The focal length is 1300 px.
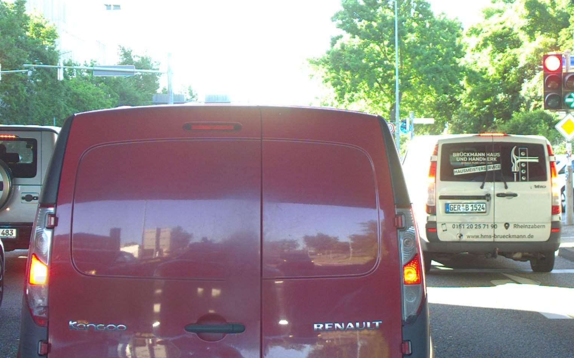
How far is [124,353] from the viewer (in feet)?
16.6

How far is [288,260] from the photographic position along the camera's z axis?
507cm

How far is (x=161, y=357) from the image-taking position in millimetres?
5034

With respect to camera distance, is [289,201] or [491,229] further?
[491,229]

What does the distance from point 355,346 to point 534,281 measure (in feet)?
38.6

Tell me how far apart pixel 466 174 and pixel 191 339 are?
1159 cm

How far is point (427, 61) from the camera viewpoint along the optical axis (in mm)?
71980

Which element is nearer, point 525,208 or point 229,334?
point 229,334

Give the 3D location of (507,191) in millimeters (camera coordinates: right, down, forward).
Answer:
(2789, 153, 16424)

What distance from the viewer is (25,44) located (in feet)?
258

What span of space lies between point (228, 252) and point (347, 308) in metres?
0.51

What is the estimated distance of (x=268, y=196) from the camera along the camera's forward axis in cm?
512

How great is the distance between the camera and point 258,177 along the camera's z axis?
201 inches

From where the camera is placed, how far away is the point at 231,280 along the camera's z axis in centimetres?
508

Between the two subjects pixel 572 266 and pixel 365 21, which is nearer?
pixel 572 266

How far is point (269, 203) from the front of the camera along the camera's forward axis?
200 inches

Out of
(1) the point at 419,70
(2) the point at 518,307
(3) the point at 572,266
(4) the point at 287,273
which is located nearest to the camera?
(4) the point at 287,273

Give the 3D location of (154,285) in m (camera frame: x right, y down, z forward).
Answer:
(-0.52, 0.42, 5.07)

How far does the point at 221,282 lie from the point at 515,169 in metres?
11.8

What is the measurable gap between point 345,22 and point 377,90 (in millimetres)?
4585

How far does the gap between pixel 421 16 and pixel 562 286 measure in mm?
60344

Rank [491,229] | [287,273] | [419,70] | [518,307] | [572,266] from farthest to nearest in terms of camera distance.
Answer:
[419,70]
[572,266]
[491,229]
[518,307]
[287,273]

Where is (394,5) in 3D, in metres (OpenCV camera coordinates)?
(6.12, -9.81, 73.92)
